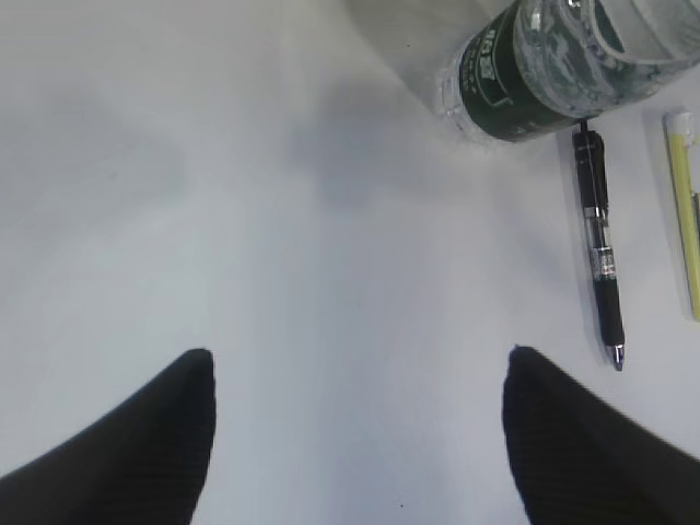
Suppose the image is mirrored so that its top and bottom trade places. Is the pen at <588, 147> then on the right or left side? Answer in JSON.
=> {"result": "right"}
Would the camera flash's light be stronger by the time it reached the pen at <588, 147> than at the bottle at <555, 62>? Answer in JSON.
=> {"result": "no"}
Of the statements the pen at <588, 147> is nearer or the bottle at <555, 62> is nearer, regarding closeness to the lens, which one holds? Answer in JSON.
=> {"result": "the bottle is nearer"}
